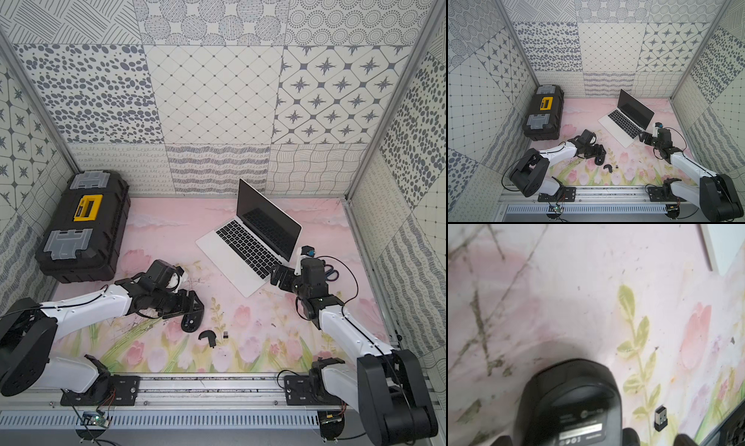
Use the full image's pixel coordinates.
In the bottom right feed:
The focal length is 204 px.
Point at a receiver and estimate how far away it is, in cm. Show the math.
Position in the image: (661, 417)
Edges: (660, 405), (660, 430)
Apparent size = 430 - 405 = 25 px
Actual size ≈ 2.3 cm
Depth = focal length × actual size / apparent size = 204 × 2.3 / 25 = 18.8 cm
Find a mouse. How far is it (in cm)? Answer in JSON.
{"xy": [572, 437], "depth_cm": 9.6}
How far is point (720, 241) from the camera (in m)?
0.178
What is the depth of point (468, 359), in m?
0.089
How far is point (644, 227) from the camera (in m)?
0.132
